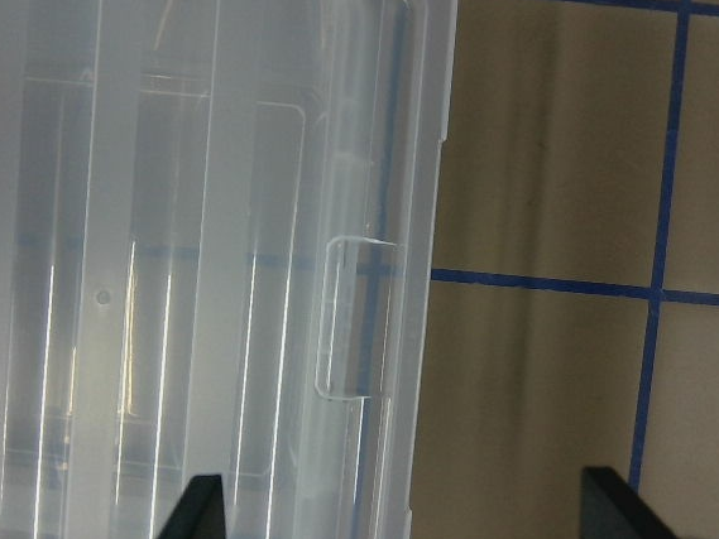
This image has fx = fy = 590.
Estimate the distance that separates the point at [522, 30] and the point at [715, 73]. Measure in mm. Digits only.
164
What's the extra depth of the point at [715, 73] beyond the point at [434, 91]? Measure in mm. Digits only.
192
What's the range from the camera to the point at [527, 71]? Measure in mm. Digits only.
481
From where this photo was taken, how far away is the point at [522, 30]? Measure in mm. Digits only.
480
